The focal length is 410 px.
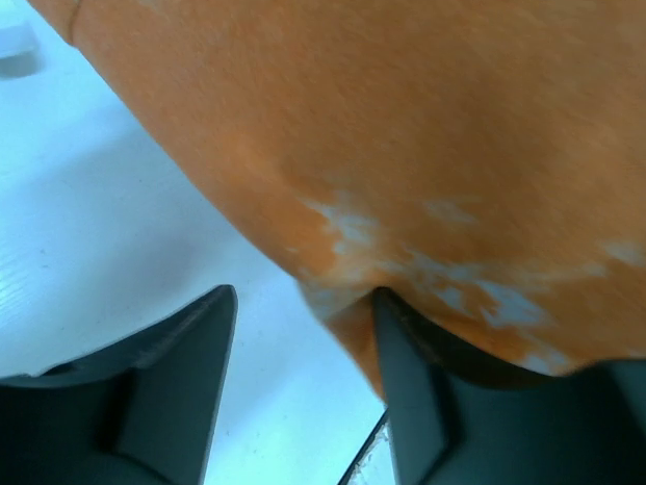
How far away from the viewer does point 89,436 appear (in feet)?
0.19

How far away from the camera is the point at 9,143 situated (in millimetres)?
219

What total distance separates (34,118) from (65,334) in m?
0.12

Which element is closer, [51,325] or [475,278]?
[475,278]

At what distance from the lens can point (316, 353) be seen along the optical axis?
336 millimetres

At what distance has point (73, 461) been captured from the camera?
2.25 inches

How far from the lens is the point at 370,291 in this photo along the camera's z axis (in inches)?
5.58

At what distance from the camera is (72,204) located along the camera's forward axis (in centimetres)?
23.4

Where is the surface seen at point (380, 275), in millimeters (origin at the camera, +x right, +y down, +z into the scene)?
(19, 11, 133)

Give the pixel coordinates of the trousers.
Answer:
[406,149]

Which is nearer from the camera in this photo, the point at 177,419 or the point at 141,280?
the point at 177,419

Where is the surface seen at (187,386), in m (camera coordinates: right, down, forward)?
(-0.033, 0.036, 0.099)

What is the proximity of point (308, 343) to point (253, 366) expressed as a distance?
0.06 meters

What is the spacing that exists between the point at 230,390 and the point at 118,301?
3.82 inches

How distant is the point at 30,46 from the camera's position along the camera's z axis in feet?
0.75

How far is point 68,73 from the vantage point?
24.5cm

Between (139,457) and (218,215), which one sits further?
(218,215)

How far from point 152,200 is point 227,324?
6.15 inches
